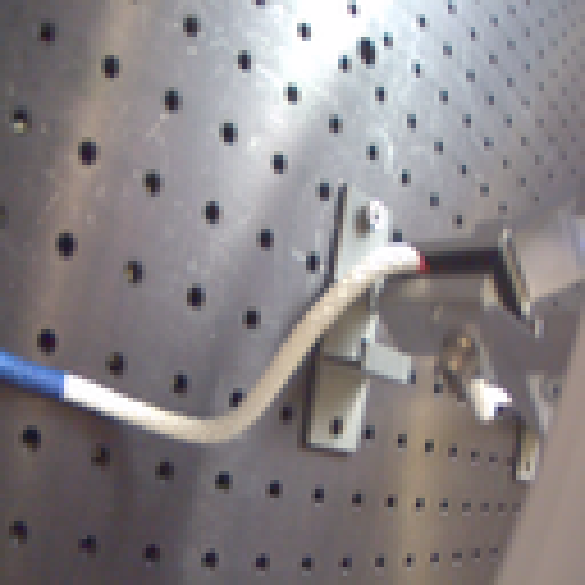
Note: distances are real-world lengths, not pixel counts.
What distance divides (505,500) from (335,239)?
0.681 feet

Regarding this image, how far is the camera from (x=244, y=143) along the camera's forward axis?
0.595 ft

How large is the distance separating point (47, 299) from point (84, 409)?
3.0 cm

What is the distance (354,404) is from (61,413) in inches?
4.89

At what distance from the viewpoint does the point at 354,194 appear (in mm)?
211

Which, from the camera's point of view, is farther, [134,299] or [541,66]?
[541,66]

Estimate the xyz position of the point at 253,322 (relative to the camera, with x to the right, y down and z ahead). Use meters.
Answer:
(-0.018, 0.008, 0.198)

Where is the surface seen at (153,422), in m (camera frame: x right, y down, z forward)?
(-0.046, 0.031, 0.149)

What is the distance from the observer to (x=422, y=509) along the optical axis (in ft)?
0.82

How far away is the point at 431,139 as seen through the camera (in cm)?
25.1

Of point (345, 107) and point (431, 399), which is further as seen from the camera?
point (431, 399)

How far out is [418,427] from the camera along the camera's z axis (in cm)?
24.6

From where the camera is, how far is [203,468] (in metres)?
0.17

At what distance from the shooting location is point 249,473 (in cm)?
18.4

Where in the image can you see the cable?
(276,390)

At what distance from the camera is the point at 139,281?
0.523 feet

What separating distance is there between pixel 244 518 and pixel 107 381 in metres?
0.07

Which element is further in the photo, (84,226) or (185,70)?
(185,70)
